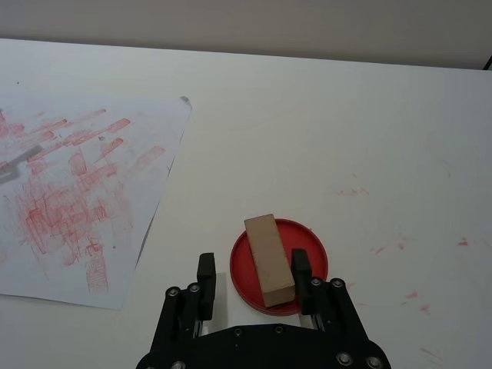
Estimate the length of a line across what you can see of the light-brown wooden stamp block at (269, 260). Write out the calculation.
Physical size ≈ 1.7 cm
Opposite edges: (255, 264), (286, 256)
Size in pixels = √((286 - 255)² + (264 - 256)²) = 32 px
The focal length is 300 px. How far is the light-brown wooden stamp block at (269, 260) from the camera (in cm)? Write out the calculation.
Distance from the camera = focal length × physical size / size in pixels = 300 × 1.7 / 32 = 15.9 cm
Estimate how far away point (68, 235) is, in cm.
23.1
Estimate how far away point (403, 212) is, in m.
0.229
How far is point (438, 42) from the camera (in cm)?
29.8
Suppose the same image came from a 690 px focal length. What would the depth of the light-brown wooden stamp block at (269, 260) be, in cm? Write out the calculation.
Distance from the camera = focal length × physical size / size in pixels = 690 × 1.7 / 32 = 36.7 cm
